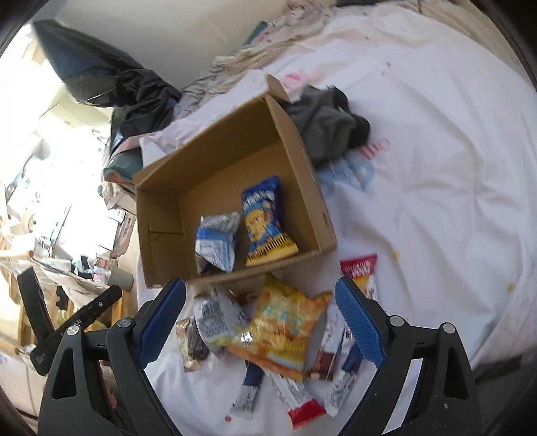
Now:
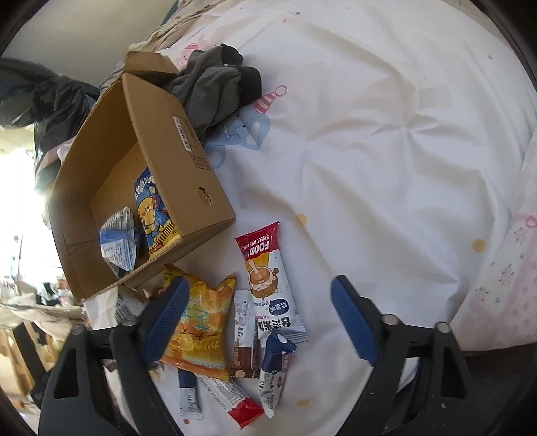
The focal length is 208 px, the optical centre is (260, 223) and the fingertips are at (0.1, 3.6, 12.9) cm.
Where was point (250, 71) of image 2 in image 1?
[362, 121]
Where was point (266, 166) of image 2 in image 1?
[370, 207]
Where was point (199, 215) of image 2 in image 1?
[322, 236]
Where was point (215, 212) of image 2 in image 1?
[331, 236]
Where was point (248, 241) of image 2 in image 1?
[350, 265]
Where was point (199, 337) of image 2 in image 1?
[290, 339]
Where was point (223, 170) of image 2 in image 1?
[329, 202]
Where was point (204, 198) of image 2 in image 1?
[325, 223]
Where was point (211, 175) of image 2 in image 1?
[324, 204]
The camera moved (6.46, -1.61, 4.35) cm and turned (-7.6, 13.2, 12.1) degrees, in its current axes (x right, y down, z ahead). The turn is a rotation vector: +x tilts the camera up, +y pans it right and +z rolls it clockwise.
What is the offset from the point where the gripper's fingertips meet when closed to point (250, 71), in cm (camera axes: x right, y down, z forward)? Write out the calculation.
In image 1: (362, 121)
Lens distortion: too large to triangulate
Depth by eye ≈ 19.9 cm
Right of the camera ≈ -1.2 cm
Down from the camera ≈ -18.2 cm
From the fingertips = (right, down, depth) − fingertips = (-1.2, -18.2, 19.9) − (0.1, 3.6, 12.9) = (-1.3, -21.8, 7.0) cm
Is that point where the fingertips would close? no
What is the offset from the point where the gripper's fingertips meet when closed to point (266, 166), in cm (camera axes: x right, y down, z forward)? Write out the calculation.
In image 1: (370, 207)
Lens distortion: too large to triangulate
Depth by eye ≈ 20.6 cm
Right of the camera = (x − centre x) × depth ÷ focal length = (266 − 260) × 20.6 ÷ 208 = 0.6 cm
Down from the camera = (y − centre y) × depth ÷ focal length = (166 − 223) × 20.6 ÷ 208 = -5.6 cm
From the fingertips = (right, down, depth) − fingertips = (0.6, -5.6, 20.6) − (0.1, 3.6, 12.9) = (0.5, -9.2, 7.7) cm
Is that point where the fingertips would close? no
